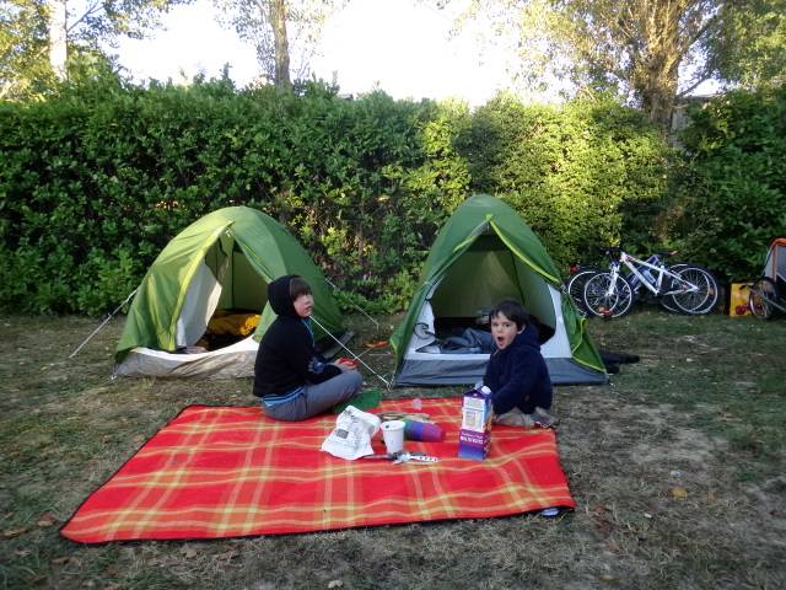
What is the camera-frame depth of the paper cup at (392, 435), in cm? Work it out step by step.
Edge pixels: (392, 420), (392, 455)
Real size parallel to the image plane ≈ 21.5 cm
Apparent size = 455 - 420 = 35 px
Focal length ≈ 580 px
Distance from the camera = focal length * real size / apparent size = 580 * 21.5 / 35 = 356.3 cm
